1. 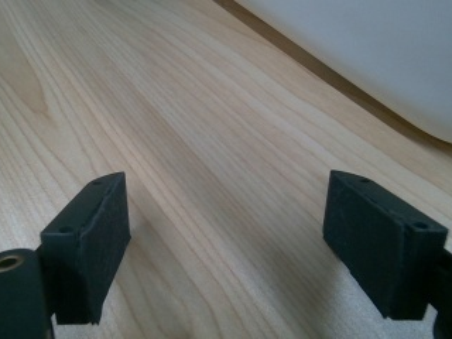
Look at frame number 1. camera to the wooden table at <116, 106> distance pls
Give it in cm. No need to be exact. 13
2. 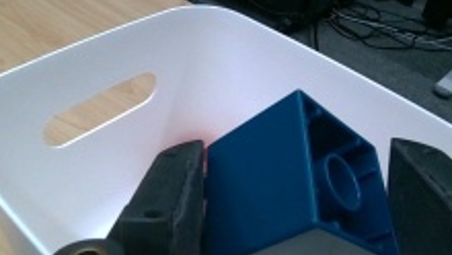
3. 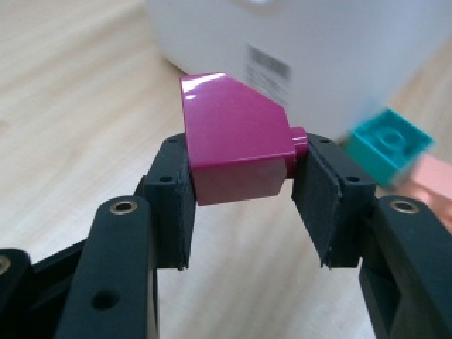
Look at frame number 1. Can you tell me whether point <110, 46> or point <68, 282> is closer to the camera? point <68, 282>
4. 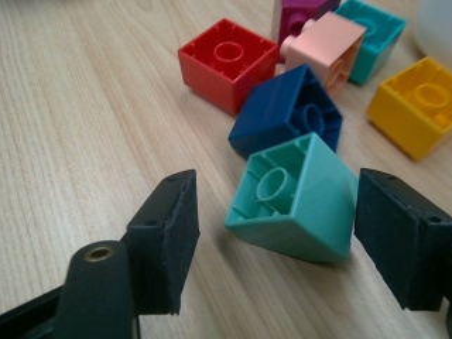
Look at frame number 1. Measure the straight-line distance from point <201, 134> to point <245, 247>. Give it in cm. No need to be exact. 5
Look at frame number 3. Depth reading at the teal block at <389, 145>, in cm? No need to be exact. 17
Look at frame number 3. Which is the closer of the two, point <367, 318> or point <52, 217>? point <367, 318>
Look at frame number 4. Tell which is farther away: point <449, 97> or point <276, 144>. point <449, 97>
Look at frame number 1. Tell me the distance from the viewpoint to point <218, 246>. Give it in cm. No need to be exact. 10
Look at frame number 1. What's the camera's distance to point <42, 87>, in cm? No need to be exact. 13
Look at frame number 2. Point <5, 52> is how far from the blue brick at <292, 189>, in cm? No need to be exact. 48
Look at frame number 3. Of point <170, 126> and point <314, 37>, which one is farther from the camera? point <170, 126>
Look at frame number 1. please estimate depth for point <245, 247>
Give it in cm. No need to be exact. 10
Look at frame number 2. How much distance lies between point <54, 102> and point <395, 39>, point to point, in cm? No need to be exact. 195
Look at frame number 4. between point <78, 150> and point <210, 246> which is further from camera point <78, 150>
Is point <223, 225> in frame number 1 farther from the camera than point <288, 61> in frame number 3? No
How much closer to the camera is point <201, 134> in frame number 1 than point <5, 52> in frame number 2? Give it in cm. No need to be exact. 37
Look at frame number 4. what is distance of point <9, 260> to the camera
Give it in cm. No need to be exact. 11
